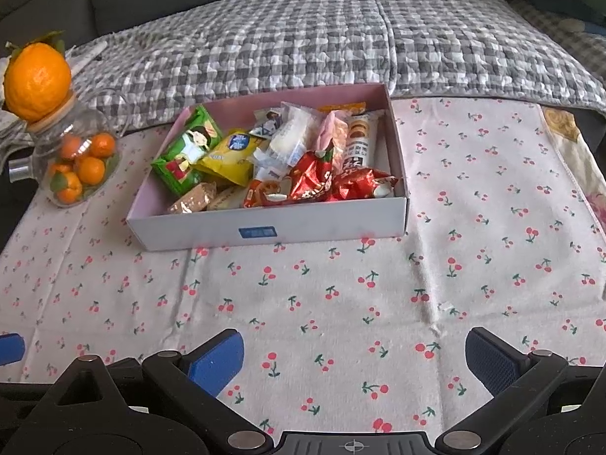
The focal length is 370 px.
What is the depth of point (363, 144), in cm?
35.3
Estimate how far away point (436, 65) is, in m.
0.428
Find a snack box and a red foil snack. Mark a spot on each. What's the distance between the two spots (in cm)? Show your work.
Snack box: pixel (364, 217), depth ≈ 29.7 cm
Red foil snack: pixel (361, 182), depth ≈ 29.3 cm
Offset across the image ≈ 2.8 cm
Depth offset = 29.7 - 29.3 = 0.4 cm
Distance = √(offset across the image² + depth offset²) = √(2.8² + 0.4²) = 2.8 cm
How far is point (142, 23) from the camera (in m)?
0.738
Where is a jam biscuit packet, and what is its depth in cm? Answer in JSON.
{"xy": [200, 135], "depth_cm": 35.9}
